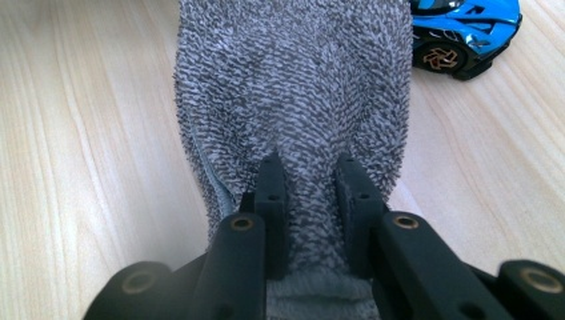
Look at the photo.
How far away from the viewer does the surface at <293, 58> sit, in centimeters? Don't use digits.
Ten centimetres
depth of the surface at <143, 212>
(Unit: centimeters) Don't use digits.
Fifteen centimetres
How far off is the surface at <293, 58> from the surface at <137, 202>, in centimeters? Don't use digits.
Eleven centimetres
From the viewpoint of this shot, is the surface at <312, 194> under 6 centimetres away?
No
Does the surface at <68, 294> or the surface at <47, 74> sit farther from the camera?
The surface at <47, 74>
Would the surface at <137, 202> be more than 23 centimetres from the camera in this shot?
No
